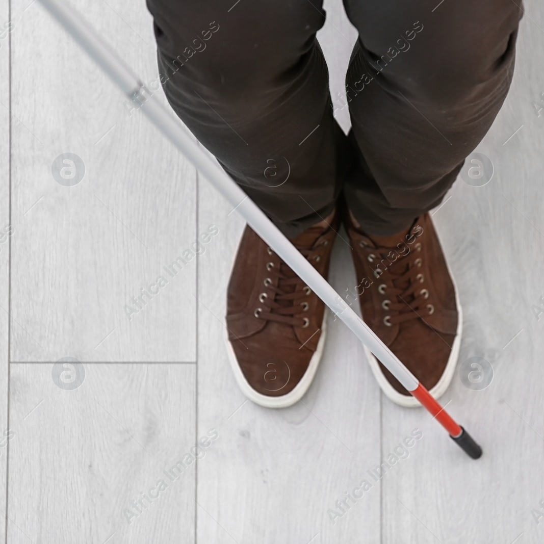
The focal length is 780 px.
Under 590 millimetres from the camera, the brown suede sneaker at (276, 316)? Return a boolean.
False
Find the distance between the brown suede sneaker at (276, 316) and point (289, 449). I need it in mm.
Approx. 156 millimetres
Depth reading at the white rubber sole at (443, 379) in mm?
Approx. 885 millimetres
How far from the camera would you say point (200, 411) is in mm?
Approx. 899 millimetres
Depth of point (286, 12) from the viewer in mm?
Approx. 557 millimetres
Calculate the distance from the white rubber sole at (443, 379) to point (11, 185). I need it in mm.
Approx. 560 millimetres
